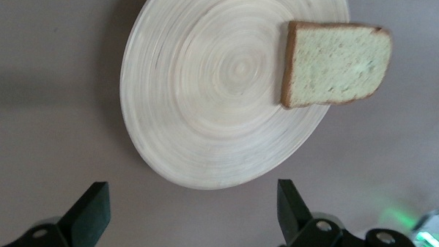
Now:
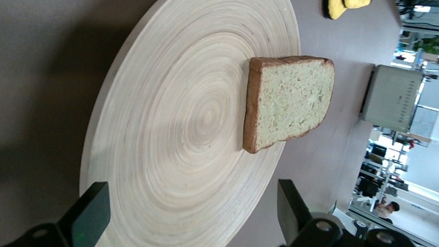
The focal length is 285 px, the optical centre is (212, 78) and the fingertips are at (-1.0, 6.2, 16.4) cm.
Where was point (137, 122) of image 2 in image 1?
[167, 57]
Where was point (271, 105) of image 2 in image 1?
[307, 67]
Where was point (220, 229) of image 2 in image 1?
[247, 166]
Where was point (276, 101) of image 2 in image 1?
[313, 64]
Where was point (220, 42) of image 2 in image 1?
[251, 3]
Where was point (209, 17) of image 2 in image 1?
out of view
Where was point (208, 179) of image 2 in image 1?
[240, 121]
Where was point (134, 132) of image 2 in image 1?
[165, 64]
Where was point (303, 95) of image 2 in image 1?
[346, 63]
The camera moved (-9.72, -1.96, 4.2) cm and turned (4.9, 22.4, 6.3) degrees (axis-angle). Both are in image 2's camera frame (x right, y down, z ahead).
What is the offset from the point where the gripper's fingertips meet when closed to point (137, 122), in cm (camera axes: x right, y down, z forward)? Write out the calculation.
Match in image 1: (167, 57)
Lens distortion: small
Without the rotation = (167, 57) rotated by (-4.9, -22.4, -6.3) degrees = (38, 93)
Shift in x = 38 - 137 = -99 px
Pixels from centre = 38 - 212 = -174 px
Depth = (focal length · move right - pixels from centre · move ahead) / shift = (285 · (-9.72) - (-174) · 4.2) / (-99) = (-2770.2 - (-730.8)) / (-99) = -2039.4 / (-99) = 20.6 cm
Right of the camera = (x - centre x) · depth / focal length = (137 - 212) · 20.6 / 285 = -5.4 cm
Down from the camera = (y - centre y) · depth / focal length = (122 - 78) · 20.6 / 285 = 3.2 cm
From the fingertips = (right, down, depth) - fingertips = (-5.4, 3.2, 20.6) - (-1.0, 6.2, 16.4) = (-4.4, -3.0, 4.2) cm
Between the fingers? no
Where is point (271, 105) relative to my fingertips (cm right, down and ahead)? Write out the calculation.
Match in image 1: (307, 67)
Lens distortion: small
Without the rotation = (307, 67) rotated by (-4.9, -22.4, -6.3) degrees = (192, 88)
Shift in x = 192 - 271 = -79 px
Pixels from centre = 192 - 212 = -20 px
Depth = (focal length · move right - pixels from centre · move ahead) / shift = (285 · (-9.72) - (-20) · 4.2) / (-79) = (-2770.2 - (-84)) / (-79) = -2686.2 / (-79) = 34.0 cm
Right of the camera = (x - centre x) · depth / focal length = (271 - 212) · 34.0 / 285 = 7.0 cm
Down from the camera = (y - centre y) · depth / focal length = (105 - 78) · 34.0 / 285 = 3.2 cm
From the fingertips = (right, down, depth) - fingertips = (7.0, 3.2, 34.0) - (-1.0, 6.2, 16.4) = (8.0, -3.0, 17.6) cm
Between the fingers? no
